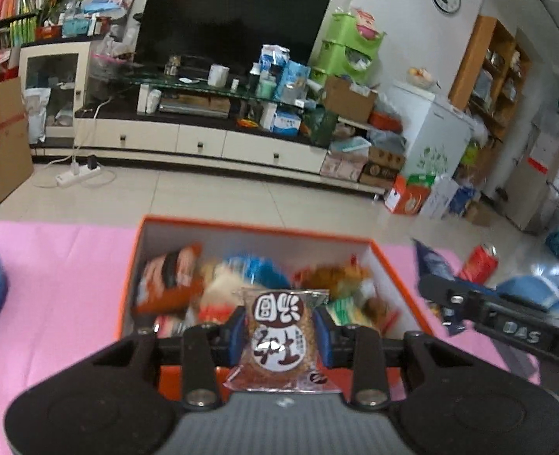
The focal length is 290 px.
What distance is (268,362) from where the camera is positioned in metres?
0.120

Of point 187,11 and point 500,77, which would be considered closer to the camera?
point 187,11

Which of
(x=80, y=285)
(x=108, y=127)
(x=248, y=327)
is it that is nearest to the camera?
(x=248, y=327)

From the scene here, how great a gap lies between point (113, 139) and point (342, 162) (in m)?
1.273

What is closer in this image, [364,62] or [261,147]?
[261,147]

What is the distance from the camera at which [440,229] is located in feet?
6.264

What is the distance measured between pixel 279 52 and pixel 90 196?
123.2cm

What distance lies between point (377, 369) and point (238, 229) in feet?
0.847

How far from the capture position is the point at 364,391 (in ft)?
0.197

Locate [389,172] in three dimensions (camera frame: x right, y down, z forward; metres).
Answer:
(0.707, -0.361, 1.761)

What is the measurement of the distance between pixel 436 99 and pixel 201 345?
1955 mm

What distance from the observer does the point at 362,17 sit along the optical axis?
1472 millimetres

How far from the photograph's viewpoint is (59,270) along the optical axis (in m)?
0.300

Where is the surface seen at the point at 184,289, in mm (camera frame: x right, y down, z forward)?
(-83, 54, 240)

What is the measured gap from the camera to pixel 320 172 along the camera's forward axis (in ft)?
5.462

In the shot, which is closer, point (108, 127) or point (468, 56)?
point (108, 127)

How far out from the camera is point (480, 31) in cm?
169.0

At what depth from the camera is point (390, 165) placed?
1.733 metres

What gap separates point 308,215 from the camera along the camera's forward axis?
1475mm

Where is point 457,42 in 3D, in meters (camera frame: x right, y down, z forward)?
(1.573, -1.694, 1.837)

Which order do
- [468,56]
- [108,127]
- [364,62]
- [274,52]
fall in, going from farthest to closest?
[468,56] → [364,62] → [274,52] → [108,127]

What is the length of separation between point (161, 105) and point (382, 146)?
1.280 m

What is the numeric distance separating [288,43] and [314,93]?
1.286 ft
